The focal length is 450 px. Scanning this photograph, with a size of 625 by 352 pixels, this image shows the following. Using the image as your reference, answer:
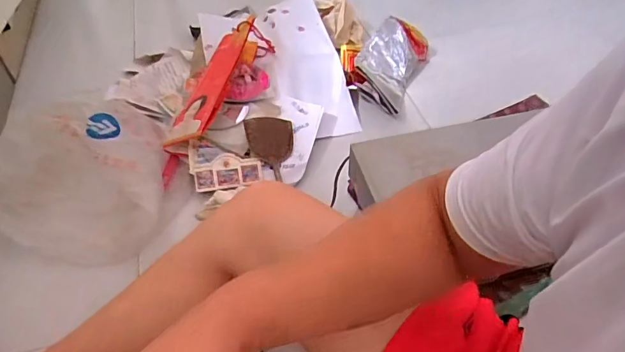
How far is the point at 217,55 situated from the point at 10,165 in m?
0.443

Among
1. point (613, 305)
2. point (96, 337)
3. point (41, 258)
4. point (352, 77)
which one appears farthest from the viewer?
point (352, 77)

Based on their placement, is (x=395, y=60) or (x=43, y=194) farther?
(x=395, y=60)

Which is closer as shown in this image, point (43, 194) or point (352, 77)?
point (43, 194)

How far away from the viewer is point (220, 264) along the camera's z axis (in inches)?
20.14

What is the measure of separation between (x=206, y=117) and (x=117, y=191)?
0.208m

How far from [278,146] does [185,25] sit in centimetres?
57.6

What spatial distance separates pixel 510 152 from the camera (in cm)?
32.1

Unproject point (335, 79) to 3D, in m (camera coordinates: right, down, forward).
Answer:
(0.058, -0.248, 1.157)

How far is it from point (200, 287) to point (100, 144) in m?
0.363

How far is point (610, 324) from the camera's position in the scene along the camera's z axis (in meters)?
0.217

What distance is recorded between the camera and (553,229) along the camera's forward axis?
273 millimetres

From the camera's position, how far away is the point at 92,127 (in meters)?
0.742

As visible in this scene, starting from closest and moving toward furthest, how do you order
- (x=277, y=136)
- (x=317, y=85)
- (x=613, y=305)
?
(x=613, y=305), (x=277, y=136), (x=317, y=85)

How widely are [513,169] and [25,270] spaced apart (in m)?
0.708

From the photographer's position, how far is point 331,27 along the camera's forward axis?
1.169 meters

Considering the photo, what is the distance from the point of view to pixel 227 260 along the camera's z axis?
51.5 cm

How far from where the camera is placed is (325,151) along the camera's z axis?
920 millimetres

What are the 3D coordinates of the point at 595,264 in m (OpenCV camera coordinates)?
(0.142, 0.044, 0.225)

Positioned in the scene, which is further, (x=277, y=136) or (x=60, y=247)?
(x=277, y=136)

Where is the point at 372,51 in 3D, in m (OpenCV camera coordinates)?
(0.140, -0.290, 1.055)

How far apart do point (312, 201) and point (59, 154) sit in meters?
0.463

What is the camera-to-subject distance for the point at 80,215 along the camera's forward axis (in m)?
0.717
